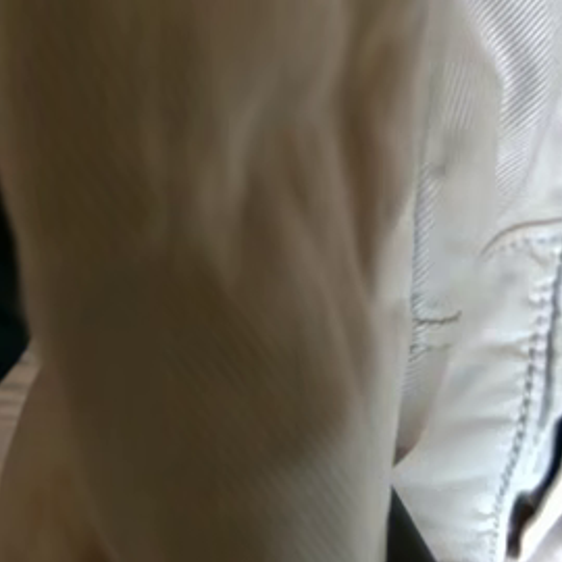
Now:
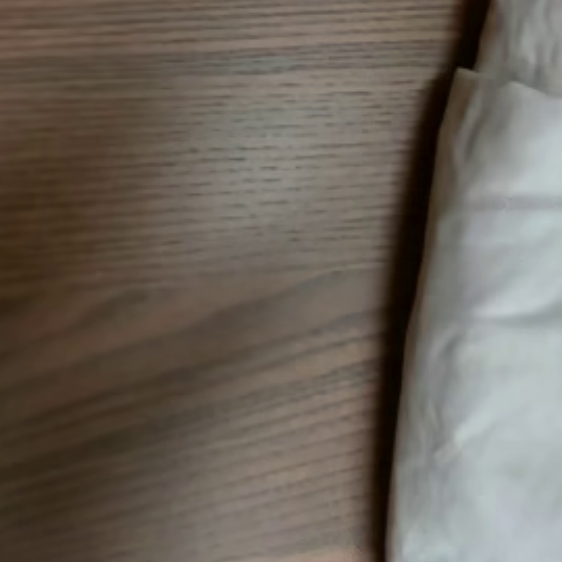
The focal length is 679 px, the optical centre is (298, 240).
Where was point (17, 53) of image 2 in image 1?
out of view
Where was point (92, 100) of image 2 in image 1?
out of view
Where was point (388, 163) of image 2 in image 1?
out of view
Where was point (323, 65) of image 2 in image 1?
out of view
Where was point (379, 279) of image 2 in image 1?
out of view
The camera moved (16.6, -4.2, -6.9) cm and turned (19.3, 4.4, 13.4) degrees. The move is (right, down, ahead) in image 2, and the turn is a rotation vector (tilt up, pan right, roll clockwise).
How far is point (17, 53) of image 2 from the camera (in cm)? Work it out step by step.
Same point in image 1: out of view, so can't triangulate
Depth ≈ 25.4 cm
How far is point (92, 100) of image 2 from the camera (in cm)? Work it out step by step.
Same point in image 1: out of view, so can't triangulate
Depth ≈ 26.0 cm
